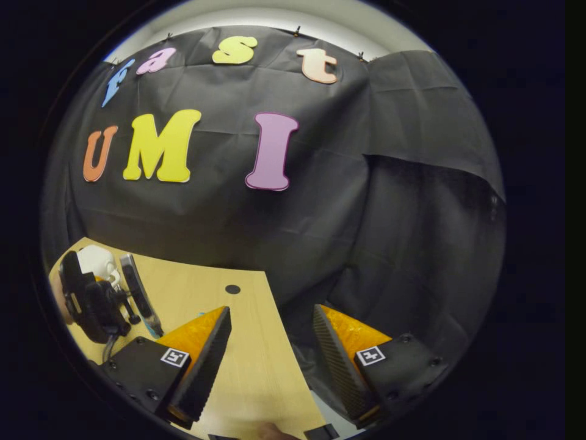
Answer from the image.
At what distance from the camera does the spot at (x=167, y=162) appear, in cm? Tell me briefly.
The spot at (x=167, y=162) sits 61.2 cm from the camera.
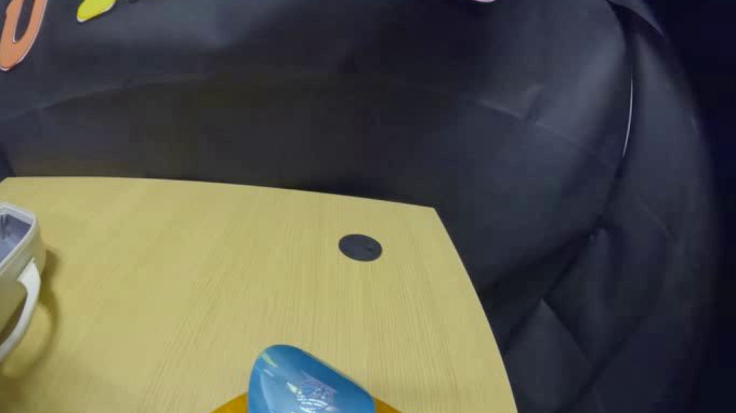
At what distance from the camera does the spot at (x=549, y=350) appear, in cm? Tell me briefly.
The spot at (x=549, y=350) sits 75.3 cm from the camera.
